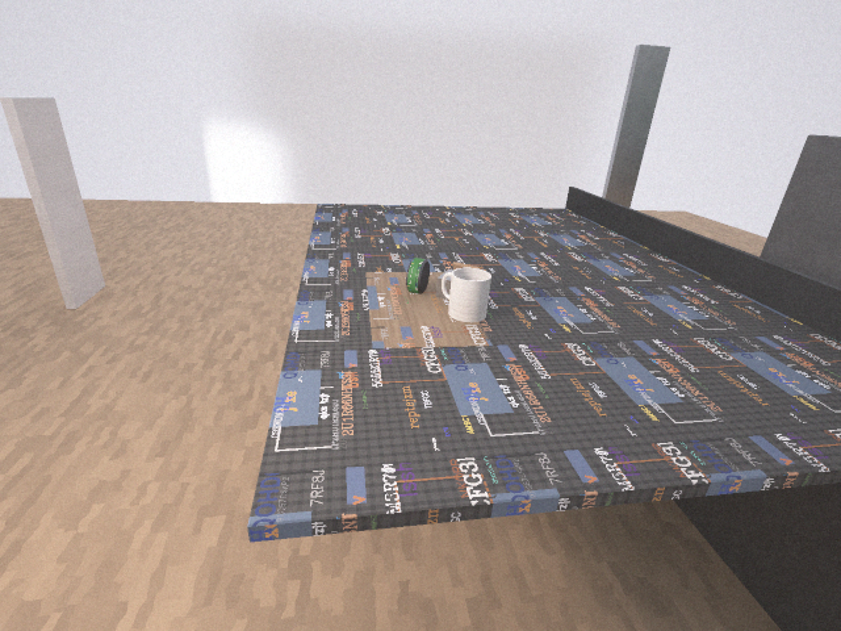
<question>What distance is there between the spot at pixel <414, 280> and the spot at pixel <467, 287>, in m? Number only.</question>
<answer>0.160</answer>
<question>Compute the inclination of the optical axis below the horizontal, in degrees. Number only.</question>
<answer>25</answer>
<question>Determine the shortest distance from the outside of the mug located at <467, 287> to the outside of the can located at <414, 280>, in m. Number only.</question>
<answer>0.052</answer>
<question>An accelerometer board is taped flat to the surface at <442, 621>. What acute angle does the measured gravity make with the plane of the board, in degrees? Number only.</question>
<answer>90</answer>
